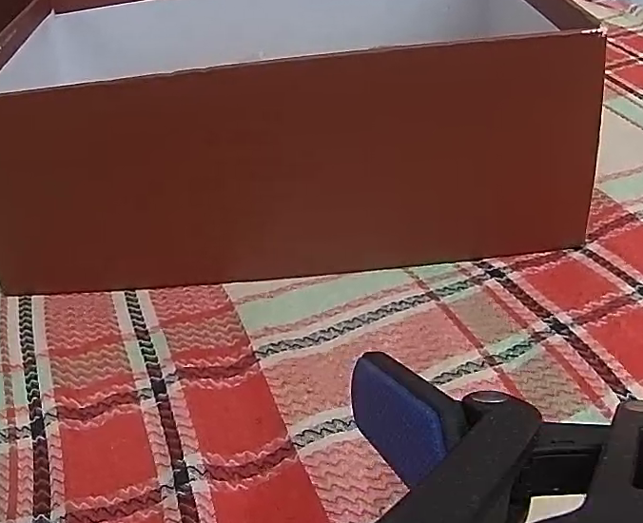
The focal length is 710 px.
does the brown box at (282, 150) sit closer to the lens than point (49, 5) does yes
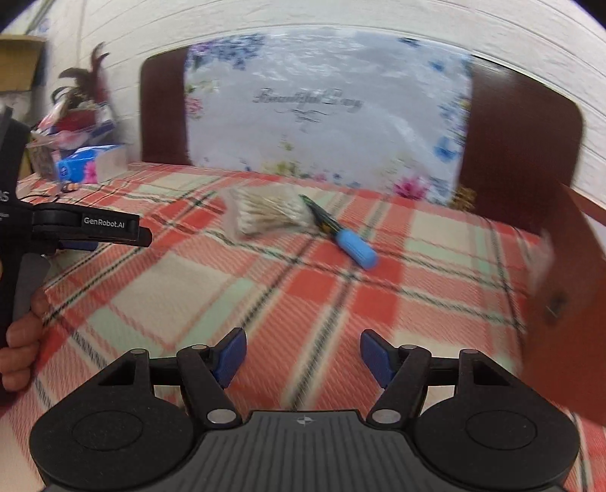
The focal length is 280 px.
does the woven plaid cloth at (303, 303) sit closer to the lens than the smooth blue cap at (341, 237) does yes
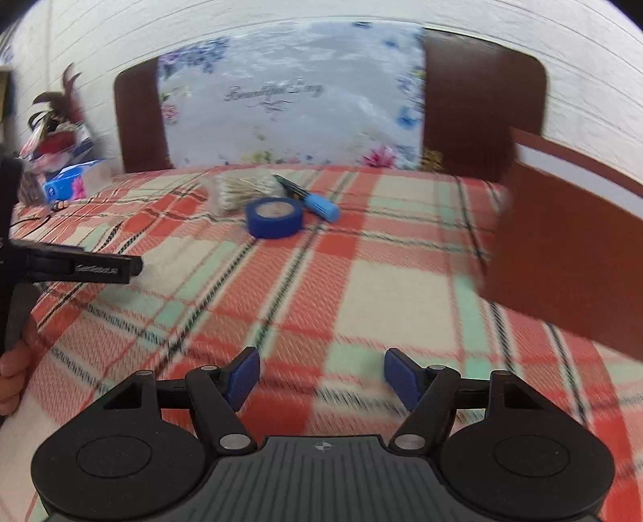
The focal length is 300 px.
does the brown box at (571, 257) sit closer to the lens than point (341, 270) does yes
